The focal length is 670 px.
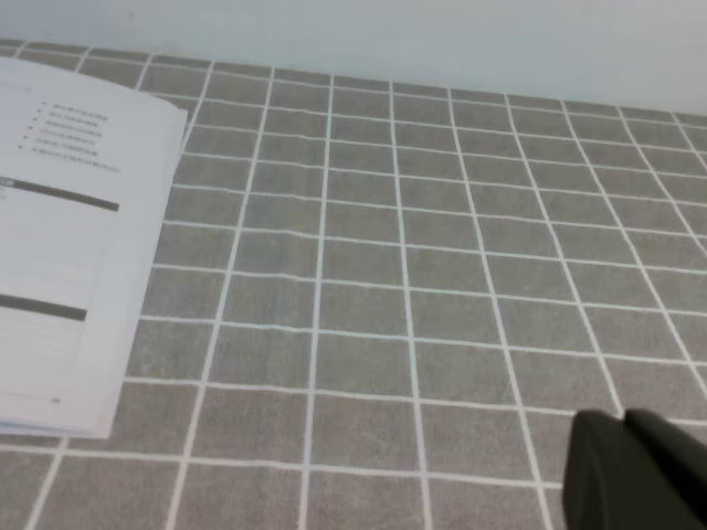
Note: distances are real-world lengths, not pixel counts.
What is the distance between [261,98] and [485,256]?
0.749 feet

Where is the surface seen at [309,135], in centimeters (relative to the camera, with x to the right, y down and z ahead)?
(-2.3, -10.9, 48.9)

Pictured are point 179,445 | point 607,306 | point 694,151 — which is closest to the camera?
point 179,445

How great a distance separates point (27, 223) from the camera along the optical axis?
14.31 inches

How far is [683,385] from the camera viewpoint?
1.115ft

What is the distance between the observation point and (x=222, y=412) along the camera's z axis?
0.291 metres

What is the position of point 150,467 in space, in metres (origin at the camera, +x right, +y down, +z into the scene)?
(-0.075, 0.072, 0.267)

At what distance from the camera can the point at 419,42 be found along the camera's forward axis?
554 millimetres

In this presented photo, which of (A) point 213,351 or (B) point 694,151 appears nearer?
(A) point 213,351

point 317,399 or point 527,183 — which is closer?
point 317,399

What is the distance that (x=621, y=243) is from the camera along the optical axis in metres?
0.432

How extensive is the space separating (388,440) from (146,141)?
0.270 metres

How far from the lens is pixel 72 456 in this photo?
26.6cm

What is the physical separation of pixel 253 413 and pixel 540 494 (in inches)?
4.93

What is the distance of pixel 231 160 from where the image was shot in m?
0.449

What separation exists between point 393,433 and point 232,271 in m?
0.130

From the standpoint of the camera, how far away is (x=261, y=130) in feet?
1.588

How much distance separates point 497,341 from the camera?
13.69 inches

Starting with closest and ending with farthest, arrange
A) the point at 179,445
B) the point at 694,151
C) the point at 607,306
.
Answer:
1. the point at 179,445
2. the point at 607,306
3. the point at 694,151

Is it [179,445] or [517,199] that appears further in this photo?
[517,199]

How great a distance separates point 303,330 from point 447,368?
2.91 inches

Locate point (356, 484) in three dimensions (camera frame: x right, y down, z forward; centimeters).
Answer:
(0.6, 8.1, 27.2)

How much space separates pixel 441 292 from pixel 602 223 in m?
0.145
